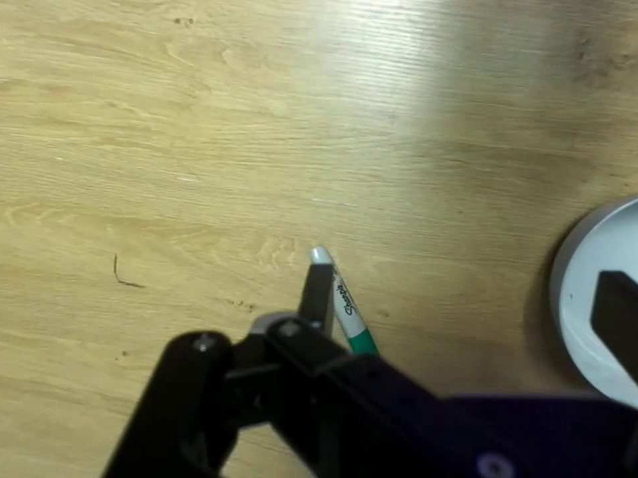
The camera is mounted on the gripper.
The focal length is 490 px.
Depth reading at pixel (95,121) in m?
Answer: 0.462m
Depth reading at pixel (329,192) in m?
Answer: 0.440m
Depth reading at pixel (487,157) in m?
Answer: 0.412m
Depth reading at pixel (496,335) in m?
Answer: 0.438m
